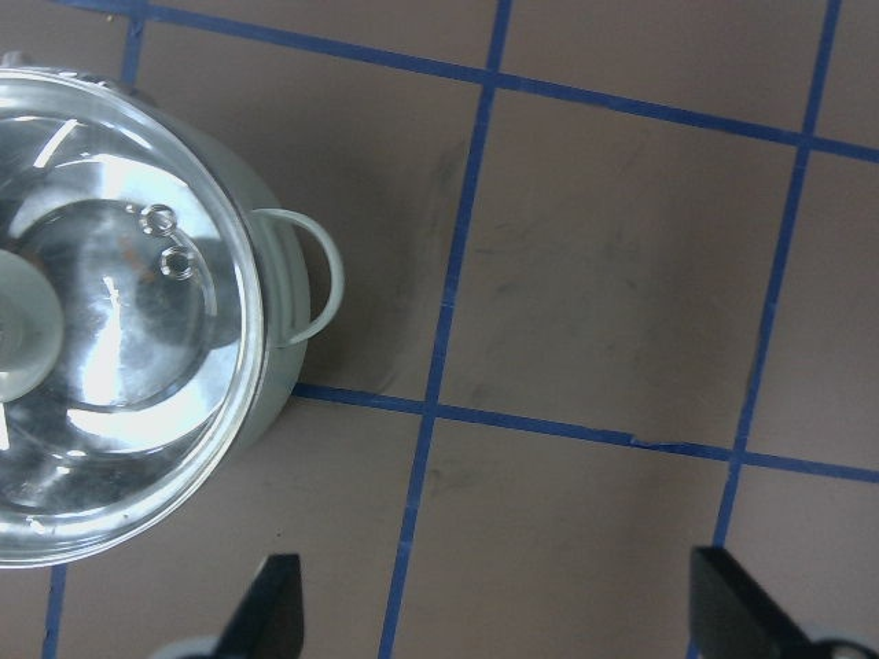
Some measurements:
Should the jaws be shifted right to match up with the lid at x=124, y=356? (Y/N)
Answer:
N.
